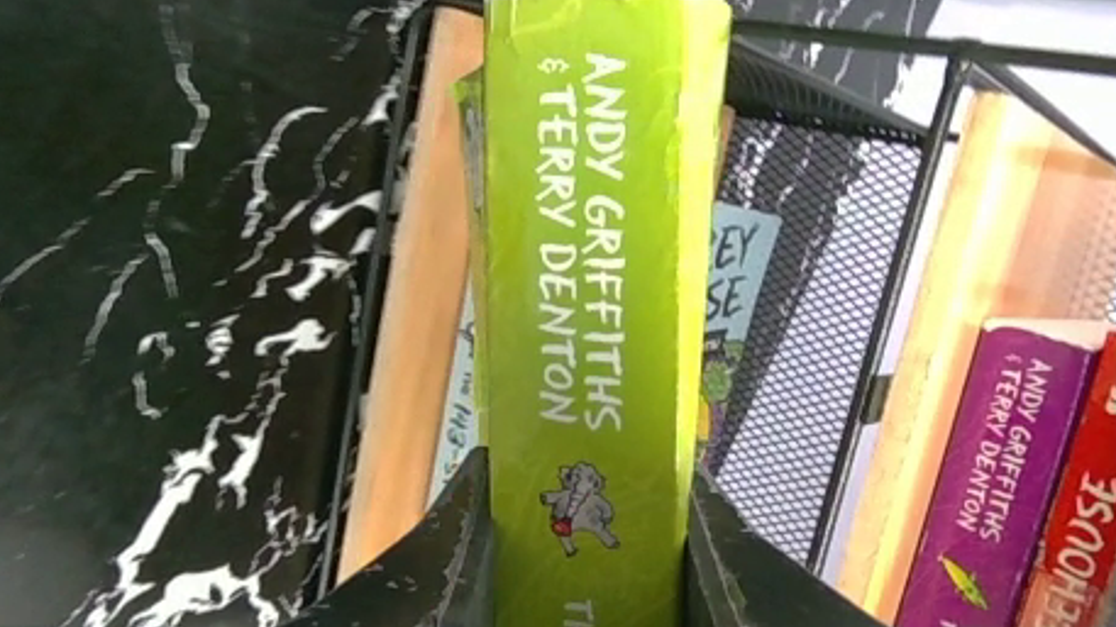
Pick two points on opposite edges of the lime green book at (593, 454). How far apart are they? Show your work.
Physical span ≈ 2.3 cm
Opposite edges: (493, 453), (693, 455)
Span in the image = √((693 - 493)² + (455 - 453)²) = 200 px
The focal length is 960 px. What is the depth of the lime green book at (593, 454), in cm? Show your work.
Depth = focal length · physical span / span in the image = 960 · 2.3 / 200 = 11.0 cm
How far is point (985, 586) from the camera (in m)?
0.200
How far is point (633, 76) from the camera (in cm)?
10.1
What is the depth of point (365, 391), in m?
0.291
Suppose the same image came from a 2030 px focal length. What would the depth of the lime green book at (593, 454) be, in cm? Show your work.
Depth = focal length · physical span / span in the image = 2030 · 2.3 / 200 = 23.3 cm
